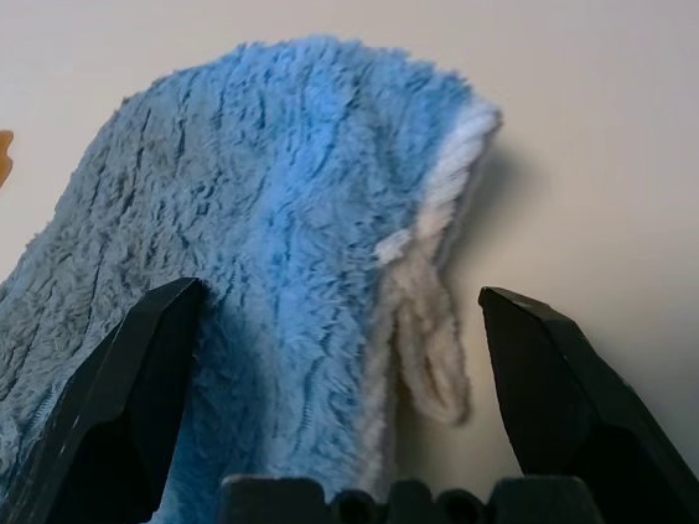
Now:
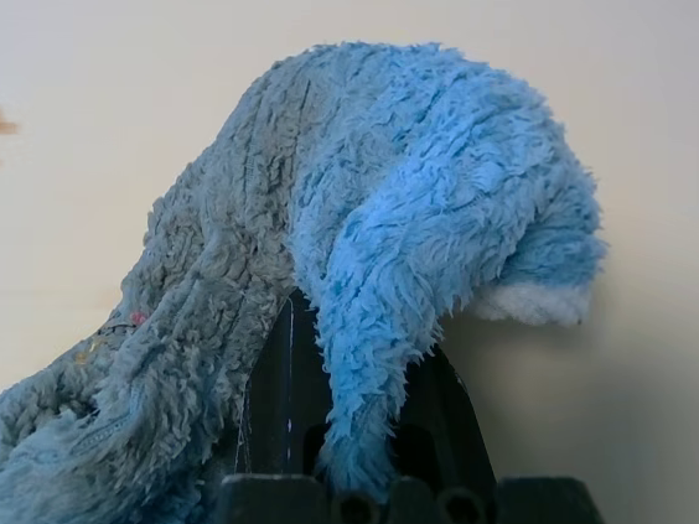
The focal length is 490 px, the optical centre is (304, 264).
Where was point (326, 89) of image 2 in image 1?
moved
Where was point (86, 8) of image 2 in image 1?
out of view
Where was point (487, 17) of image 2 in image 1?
out of view
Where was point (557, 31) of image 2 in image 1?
out of view
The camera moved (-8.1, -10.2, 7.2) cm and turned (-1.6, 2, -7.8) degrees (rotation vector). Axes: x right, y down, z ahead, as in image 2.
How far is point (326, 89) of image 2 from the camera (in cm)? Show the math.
Same point in image 1: it moved, so can't triangulate
Depth by eye ≈ 11.2 cm
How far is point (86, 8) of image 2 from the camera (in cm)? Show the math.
Same point in image 1: out of view, so can't triangulate
Depth by eye ≈ 20.6 cm
